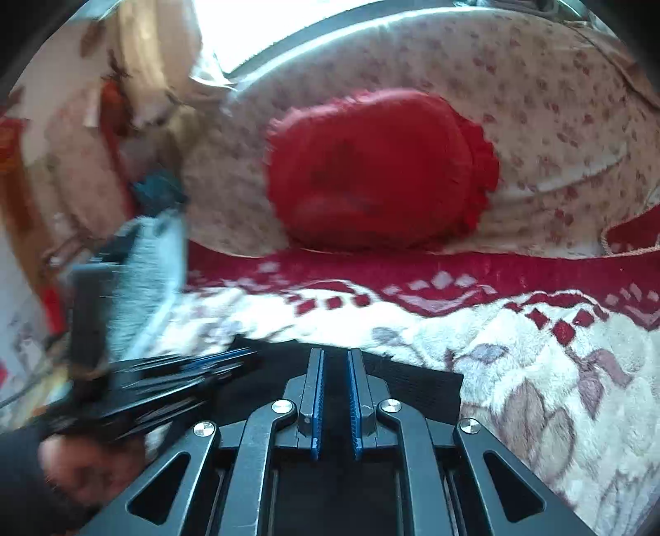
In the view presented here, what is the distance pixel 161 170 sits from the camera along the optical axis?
785 mm

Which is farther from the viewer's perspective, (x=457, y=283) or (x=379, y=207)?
(x=379, y=207)

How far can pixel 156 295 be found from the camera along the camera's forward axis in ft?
1.42

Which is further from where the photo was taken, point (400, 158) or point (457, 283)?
point (400, 158)

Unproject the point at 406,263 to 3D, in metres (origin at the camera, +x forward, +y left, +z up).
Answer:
(0.313, -0.096, 0.032)

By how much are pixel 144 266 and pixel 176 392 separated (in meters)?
0.48

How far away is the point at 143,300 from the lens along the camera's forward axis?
0.41 metres

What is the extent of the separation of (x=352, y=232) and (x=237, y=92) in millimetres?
633

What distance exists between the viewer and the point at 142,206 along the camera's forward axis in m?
0.76

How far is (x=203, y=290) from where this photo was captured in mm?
427

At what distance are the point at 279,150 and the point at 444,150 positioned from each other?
286mm

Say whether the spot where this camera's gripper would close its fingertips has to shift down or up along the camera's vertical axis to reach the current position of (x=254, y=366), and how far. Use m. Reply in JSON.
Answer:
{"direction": "down", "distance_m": 0.026}

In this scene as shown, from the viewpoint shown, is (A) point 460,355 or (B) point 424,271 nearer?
(A) point 460,355

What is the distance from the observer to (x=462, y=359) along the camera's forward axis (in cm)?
17.0

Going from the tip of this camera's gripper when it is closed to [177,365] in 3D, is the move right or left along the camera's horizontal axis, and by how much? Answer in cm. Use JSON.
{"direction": "left", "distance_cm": 12.8}

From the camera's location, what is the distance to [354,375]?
0.325 ft

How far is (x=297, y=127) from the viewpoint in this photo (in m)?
0.38

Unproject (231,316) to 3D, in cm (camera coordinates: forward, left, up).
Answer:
(31.5, 13.1, -3.7)

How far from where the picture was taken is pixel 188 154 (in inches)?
29.75

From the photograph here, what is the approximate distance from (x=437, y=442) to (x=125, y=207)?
3.980 feet

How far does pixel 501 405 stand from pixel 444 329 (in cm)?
8.6

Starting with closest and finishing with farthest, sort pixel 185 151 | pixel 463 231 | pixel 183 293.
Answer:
pixel 463 231
pixel 183 293
pixel 185 151

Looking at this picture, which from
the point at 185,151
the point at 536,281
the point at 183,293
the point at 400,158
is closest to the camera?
the point at 536,281

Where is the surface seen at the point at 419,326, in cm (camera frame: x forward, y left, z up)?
(21.5, -7.8, -3.4)

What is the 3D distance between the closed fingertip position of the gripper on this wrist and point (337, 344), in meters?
0.10

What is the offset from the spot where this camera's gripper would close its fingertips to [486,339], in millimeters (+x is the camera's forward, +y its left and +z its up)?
(45, -124, -5)

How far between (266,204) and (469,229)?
464 mm
